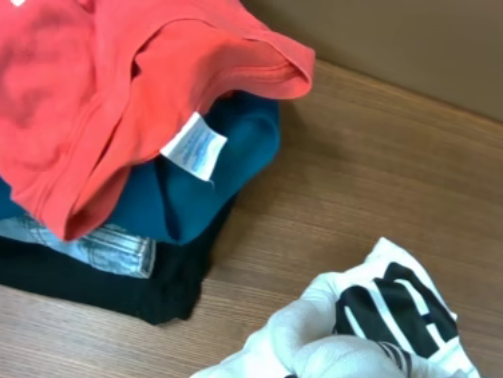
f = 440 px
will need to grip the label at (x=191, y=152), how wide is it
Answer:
3.3 cm
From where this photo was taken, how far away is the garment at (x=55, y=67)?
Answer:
26.3 cm
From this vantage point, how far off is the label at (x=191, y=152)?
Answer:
28.6 cm
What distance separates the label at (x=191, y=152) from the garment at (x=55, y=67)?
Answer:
9.3 cm
